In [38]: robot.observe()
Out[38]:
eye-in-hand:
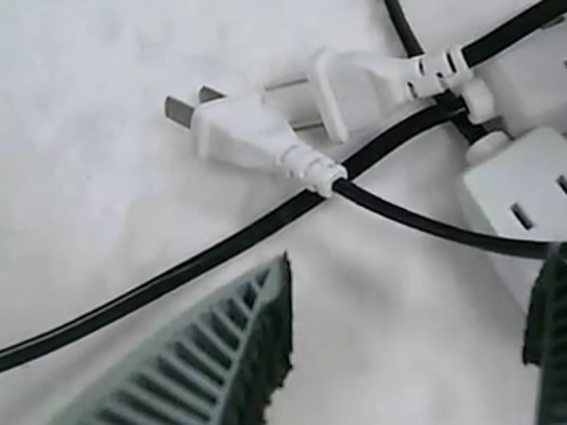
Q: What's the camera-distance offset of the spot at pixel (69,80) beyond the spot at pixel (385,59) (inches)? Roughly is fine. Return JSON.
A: {"answer_in": 1}
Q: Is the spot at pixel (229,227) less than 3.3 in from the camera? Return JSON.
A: {"answer": false}
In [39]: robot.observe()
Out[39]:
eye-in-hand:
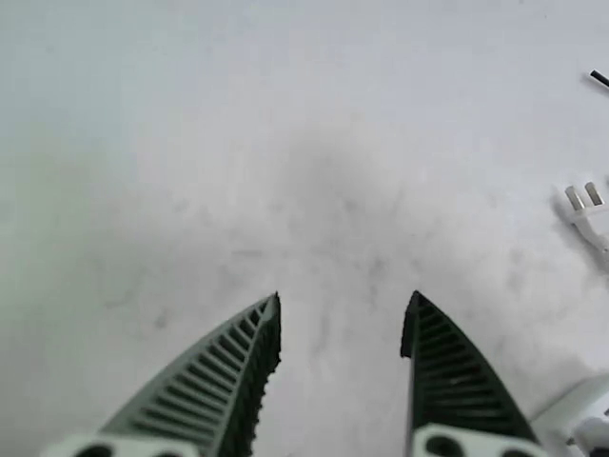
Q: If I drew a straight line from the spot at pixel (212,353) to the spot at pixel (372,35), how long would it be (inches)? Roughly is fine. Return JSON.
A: {"answer_in": 8}
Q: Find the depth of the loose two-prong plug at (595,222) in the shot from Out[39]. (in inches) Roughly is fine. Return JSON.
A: {"answer_in": 8}
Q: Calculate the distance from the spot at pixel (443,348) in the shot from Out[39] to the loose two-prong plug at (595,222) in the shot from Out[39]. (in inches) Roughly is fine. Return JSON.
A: {"answer_in": 6}
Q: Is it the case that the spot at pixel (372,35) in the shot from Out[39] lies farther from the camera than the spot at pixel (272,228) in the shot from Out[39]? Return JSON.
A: {"answer": true}
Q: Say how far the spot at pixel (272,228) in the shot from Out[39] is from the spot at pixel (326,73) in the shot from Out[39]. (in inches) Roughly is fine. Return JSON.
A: {"answer_in": 3}
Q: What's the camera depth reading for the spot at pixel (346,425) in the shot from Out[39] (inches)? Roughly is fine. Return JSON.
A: {"answer_in": 7}
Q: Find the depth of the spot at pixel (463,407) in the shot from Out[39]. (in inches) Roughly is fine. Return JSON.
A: {"answer_in": 3}
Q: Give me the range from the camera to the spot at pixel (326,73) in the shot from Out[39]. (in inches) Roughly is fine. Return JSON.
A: {"answer_in": 9}
